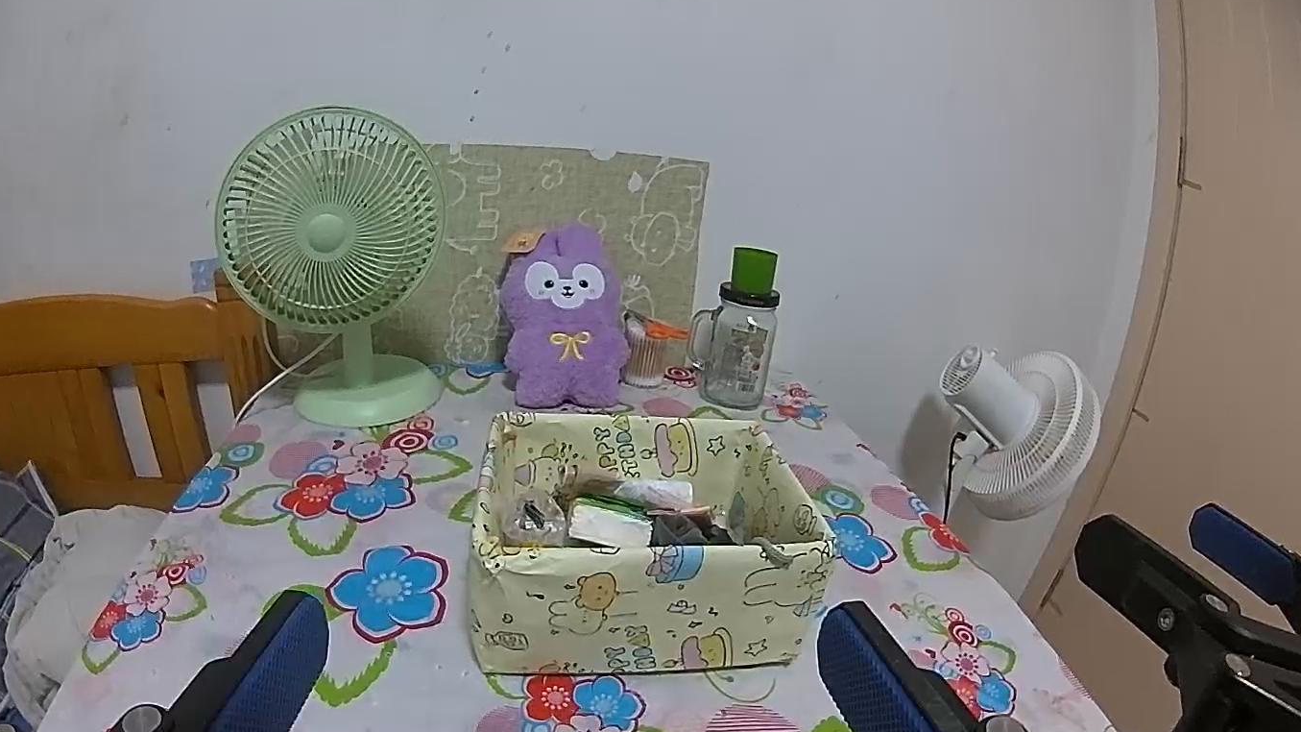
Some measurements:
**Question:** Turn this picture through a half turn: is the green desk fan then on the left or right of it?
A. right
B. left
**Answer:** A.

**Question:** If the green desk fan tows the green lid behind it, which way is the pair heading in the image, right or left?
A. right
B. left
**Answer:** B.

